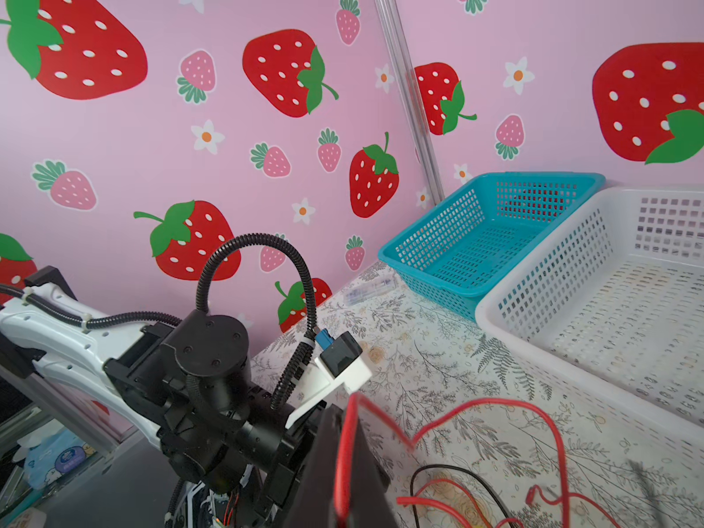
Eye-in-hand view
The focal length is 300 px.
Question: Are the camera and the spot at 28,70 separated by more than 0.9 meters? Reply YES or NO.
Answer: NO

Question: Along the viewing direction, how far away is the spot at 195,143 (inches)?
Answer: The camera is 23.3 inches from the spot at 195,143.

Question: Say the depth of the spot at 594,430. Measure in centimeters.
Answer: I'd say 34.2 centimeters.

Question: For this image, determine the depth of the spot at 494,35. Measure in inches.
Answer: Its depth is about 23.0 inches.

